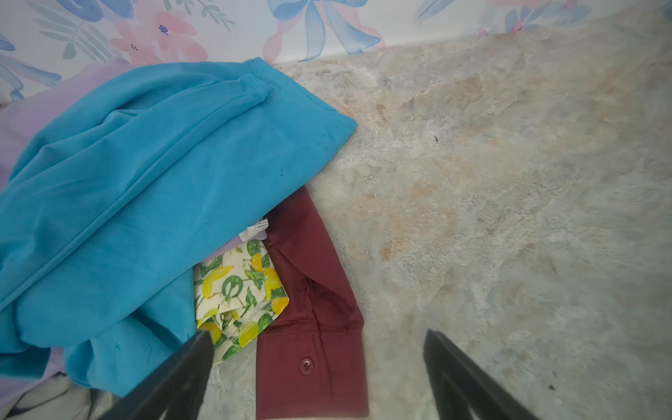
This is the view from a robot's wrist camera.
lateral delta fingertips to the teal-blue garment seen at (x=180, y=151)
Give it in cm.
Left 12.6 cm.
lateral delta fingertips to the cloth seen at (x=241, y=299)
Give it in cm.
Left 6.5 cm.
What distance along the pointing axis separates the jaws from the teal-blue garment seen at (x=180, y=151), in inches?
6.4 in.
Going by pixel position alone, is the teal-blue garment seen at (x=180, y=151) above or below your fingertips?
Above.
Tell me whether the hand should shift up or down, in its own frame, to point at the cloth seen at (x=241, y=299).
Down.
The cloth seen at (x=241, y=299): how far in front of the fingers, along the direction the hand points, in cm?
9.1 cm.
